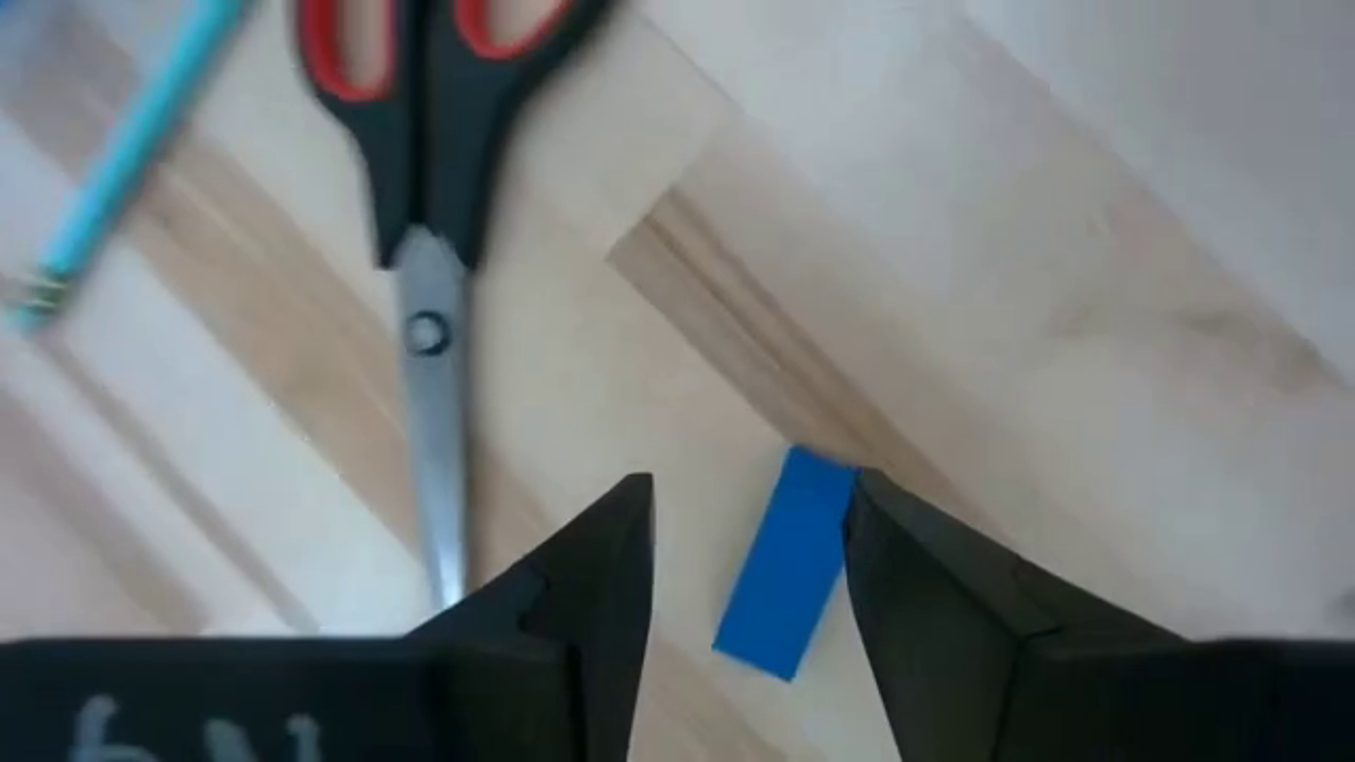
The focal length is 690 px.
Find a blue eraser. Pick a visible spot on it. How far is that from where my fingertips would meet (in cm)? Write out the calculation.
Where the fingertips would meet: pixel (749, 502), depth ≈ 10.9 cm
Blue eraser: pixel (782, 561), depth ≈ 15.1 cm
Ahead = object depth - fingertip depth = 15.1 - 10.9 = 4.2 cm
Right of the fingertips ≈ 1.1 cm
Down from the fingertips ≈ 2.0 cm
Total distance = √(ahead² + right² + down²) = √(4.2² + 1.1² + 2.0²) = 4.8 cm
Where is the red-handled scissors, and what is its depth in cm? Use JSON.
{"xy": [424, 128], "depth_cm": 15.1}
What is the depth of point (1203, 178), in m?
0.128
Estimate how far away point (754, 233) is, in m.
0.146
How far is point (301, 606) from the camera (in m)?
0.182
